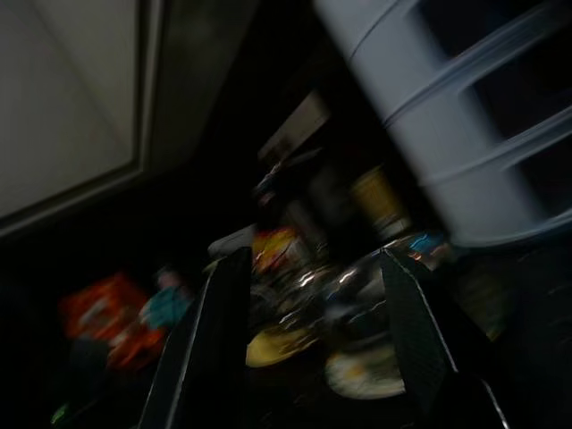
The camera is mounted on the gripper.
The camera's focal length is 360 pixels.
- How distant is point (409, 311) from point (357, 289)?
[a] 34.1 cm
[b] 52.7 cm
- a
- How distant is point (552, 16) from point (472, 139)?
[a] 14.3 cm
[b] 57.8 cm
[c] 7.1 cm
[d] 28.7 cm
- a
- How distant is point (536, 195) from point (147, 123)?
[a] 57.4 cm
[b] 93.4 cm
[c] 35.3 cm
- b
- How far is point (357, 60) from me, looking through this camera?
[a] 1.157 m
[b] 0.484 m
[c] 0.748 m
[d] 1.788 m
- b
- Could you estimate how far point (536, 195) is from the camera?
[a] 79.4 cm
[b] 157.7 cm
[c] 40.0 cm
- c
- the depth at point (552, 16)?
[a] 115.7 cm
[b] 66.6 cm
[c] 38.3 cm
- c
